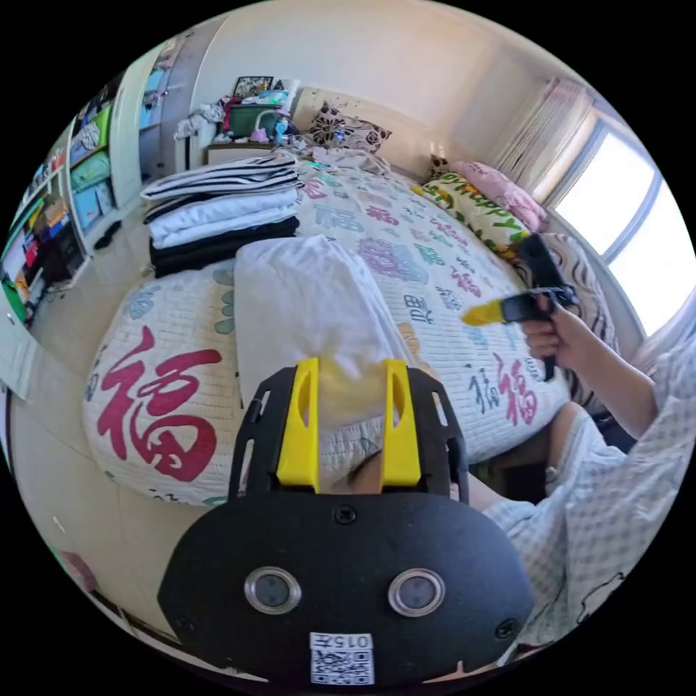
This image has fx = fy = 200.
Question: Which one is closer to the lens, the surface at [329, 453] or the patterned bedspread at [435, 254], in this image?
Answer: The surface at [329, 453] is nearer.

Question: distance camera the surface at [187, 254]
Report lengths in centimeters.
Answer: Maybe 28.6 cm.

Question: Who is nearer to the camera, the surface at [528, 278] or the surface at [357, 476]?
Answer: The nearer one is the surface at [357, 476].

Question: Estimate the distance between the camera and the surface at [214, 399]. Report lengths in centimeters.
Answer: 23.7 cm.

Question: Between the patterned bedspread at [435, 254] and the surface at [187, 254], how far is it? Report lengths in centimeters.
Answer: ~74.9 cm

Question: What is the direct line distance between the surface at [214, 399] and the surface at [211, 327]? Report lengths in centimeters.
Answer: Roughly 12.4 cm.

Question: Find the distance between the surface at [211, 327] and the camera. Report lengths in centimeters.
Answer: I'd estimate 28.6 cm.

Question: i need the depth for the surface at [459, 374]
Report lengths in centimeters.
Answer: 41.0 cm from the camera.

